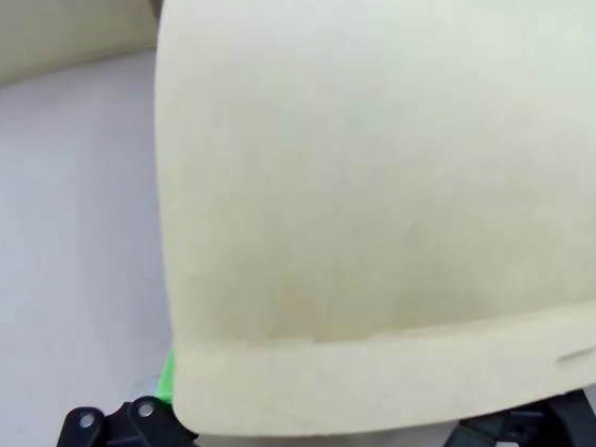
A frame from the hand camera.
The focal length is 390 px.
> Work out how far the surface at <372, 75> is from the surface at <58, 207>. Report lengths in cm. Answer in a sentence.
The segment joining the surface at <372, 75> and the surface at <58, 207> has a length of 16.6 cm.
> Give me the depth of the surface at <291, 332>. Report lengths in cm. Answer in a sentence.
Seen from the camera, the surface at <291, 332> lies at a depth of 10.1 cm.
> distance camera the surface at <374, 187>
Report lengths in cm. Answer in a sentence.
The surface at <374, 187> has a depth from the camera of 10.2 cm.
> How far away does the surface at <584, 362> sit from the point where this was shot (cm)? Answer in a sentence.
In camera coordinates, the surface at <584, 362> has a depth of 8.5 cm.
> I need to know which is nearer the camera, the surface at <372, 75> or the surface at <44, 351>. Answer in a sentence.
Of the surface at <372, 75> and the surface at <44, 351>, the shallower in depth is the surface at <372, 75>.
> What's the camera depth reading for the surface at <58, 207> (cm)? Answer in a sentence.
The surface at <58, 207> sits 17.6 cm from the camera.
